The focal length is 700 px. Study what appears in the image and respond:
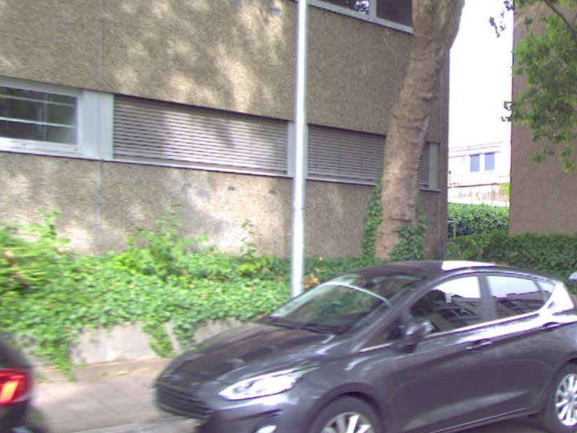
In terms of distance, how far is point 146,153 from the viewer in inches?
556

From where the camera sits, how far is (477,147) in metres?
73.3

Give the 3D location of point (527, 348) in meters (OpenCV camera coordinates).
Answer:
(1.93, 1.03, 5.44)

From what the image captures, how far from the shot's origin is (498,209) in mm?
34547

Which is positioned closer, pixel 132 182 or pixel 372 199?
pixel 372 199

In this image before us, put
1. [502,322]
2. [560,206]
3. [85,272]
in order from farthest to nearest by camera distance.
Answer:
[560,206] → [85,272] → [502,322]

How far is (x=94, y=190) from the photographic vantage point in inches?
527

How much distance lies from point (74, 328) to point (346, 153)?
9962 millimetres

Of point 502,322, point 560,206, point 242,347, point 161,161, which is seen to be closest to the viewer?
point 242,347

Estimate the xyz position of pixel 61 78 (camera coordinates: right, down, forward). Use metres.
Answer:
(-3.90, -2.29, 13.12)

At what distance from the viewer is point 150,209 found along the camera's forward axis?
13914 millimetres

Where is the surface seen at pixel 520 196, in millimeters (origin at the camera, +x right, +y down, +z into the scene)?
(7482, -651, 21947)

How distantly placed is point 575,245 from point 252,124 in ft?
23.9

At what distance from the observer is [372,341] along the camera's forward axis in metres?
4.70

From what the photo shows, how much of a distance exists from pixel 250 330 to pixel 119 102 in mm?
9552

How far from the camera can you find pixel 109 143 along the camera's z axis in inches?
536

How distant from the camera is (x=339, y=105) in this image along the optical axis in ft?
53.5

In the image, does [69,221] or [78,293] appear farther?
[69,221]

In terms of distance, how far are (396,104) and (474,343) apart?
710 centimetres

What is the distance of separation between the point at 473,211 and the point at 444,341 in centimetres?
2980

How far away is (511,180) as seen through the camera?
22.2m

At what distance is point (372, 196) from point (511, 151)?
11726mm

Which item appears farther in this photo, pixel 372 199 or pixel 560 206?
pixel 560 206
